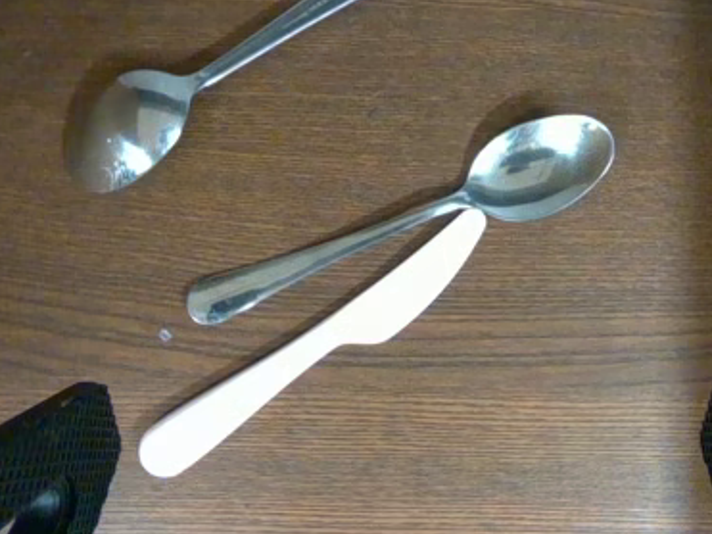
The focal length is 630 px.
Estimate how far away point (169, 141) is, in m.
0.270
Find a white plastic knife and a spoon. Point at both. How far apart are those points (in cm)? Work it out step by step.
White plastic knife: at (196, 425), depth ≈ 26.4 cm
Spoon: at (538, 166), depth ≈ 27.8 cm
Gap across the image ≈ 18.4 cm
Depth gap = 27.8 - 26.4 = 1.4 cm
Straight-line distance = sqrt(gap across the image^2 + depth gap^2) = sqrt(18.4^2 + 1.4^2) = 18.5 cm
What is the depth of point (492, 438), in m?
0.269
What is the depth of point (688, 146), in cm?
28.6
